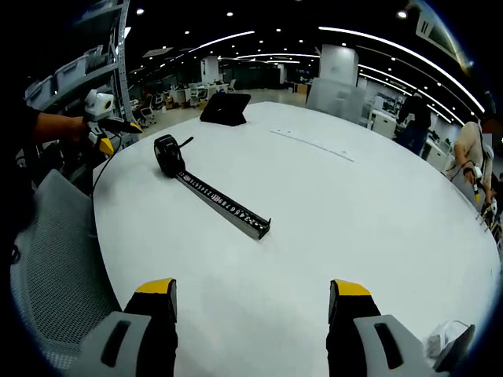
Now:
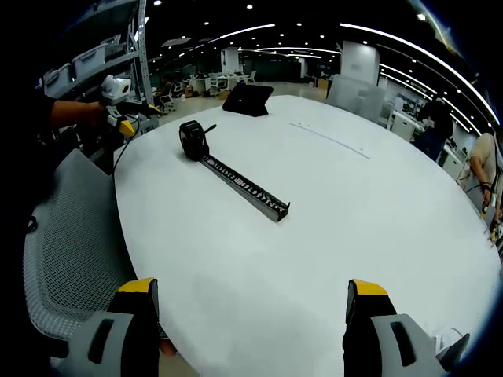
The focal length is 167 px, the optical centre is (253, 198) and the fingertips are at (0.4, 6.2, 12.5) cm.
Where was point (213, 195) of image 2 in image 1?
[190, 214]
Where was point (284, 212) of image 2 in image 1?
[265, 229]
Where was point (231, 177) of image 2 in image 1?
[208, 194]
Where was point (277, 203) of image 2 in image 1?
[257, 219]
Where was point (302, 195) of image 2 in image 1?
[283, 207]
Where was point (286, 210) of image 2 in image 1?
[267, 227]
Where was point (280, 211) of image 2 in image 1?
[260, 228]
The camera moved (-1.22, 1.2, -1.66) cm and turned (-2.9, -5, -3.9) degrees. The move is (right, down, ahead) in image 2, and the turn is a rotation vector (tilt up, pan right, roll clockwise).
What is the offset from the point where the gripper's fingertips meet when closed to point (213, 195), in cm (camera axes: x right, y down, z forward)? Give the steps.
Same point in image 1: (190, 214)
Lens distortion: small
Without the rotation = (190, 214) rotated by (2.9, 5, 3.9) degrees = (206, 201)
Shift in x = 206 - 213 = -7 px, too small to triangulate
Depth ≈ 28.9 cm
Right of the camera ≈ -7.1 cm
Down from the camera ≈ -0.5 cm
Offset = (right, down, depth) - fingertips = (-7.1, -0.5, 28.9) - (0.4, 6.2, 12.5) = (-7.5, -6.7, 16.4) cm
Is that point where the fingertips would close? no
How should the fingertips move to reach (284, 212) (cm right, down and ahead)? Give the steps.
Same point in image 1: (265, 229)
Lens distortion: small
Without the rotation = (265, 229) rotated by (2.9, 5, 3.9) degrees = (278, 222)
Shift in y = 222 - 212 = 10 px
Pixels from centre = 222 - 198 = 24 px
Depth = (focal length · move down - pixels from centre · move ahead) / shift = (167 · 1.2 - 24 · (-1.66)) / 10 = (200.4 - (-39.84)) / 10 = 240.24 / 10 = 24.0 cm
Right of the camera = (x - centre x) · depth / focal length = (284 - 253) · 24.0 / 167 = 4.5 cm
Down from the camera = (y - centre y) · depth / focal length = (212 - 198) · 24.0 / 167 = 2.0 cm
Offset = (right, down, depth) - fingertips = (4.5, 2.0, 24.0) - (0.4, 6.2, 12.5) = (4.1, -4.2, 11.5) cm
Is that point where the fingertips would close? no
